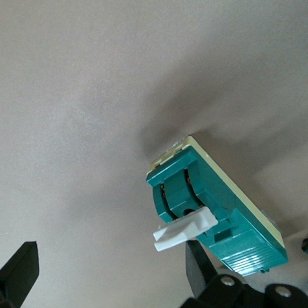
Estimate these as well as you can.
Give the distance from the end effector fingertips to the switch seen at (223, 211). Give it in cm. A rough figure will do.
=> 8
